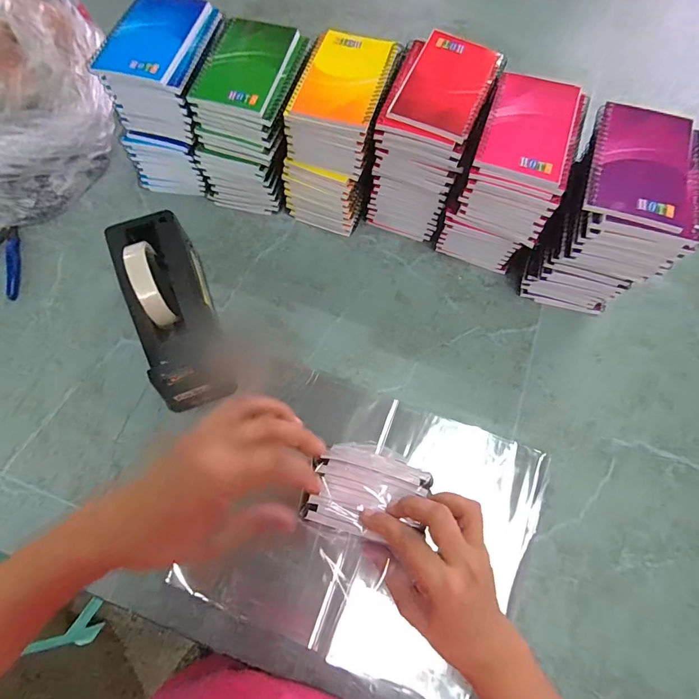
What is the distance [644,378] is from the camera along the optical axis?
0.486 m

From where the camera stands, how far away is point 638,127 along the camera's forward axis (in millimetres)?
395

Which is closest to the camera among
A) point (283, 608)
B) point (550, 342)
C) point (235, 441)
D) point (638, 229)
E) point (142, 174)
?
point (235, 441)

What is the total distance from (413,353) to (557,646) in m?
0.321

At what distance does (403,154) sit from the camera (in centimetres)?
44.2

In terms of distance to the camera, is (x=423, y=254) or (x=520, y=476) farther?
(x=423, y=254)

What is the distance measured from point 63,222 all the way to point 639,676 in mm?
840

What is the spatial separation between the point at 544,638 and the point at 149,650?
3.868 feet

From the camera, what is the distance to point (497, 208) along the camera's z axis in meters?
0.429

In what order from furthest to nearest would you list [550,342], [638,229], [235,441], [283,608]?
[550,342]
[283,608]
[638,229]
[235,441]

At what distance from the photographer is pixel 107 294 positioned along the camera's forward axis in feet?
1.752

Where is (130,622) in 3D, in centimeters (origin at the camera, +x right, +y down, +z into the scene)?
(-60.4, 75.5, 115.0)

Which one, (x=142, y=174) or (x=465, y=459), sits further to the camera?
(x=142, y=174)

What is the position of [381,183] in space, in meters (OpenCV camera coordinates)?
(0.038, -0.197, 0.494)

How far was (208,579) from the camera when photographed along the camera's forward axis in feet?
1.358

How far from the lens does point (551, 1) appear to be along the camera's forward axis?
74.8 cm

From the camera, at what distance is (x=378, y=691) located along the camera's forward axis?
0.379 meters

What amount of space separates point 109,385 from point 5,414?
11.6 cm

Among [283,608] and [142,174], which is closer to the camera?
[283,608]

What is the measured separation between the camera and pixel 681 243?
0.361 meters

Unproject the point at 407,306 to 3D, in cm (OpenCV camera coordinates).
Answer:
(7.3, -5.4, 52.4)

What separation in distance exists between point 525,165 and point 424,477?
29.9 centimetres

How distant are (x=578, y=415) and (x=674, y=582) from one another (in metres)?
0.179
